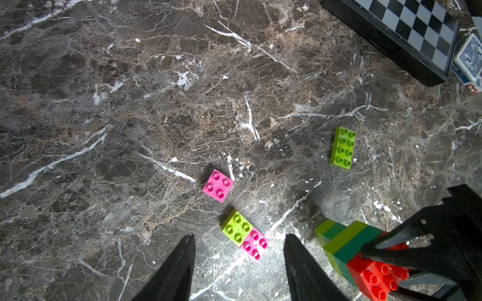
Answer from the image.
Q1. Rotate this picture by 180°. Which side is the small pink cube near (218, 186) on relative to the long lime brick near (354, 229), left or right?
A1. right

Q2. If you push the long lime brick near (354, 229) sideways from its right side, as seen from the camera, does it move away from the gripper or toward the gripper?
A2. toward the gripper

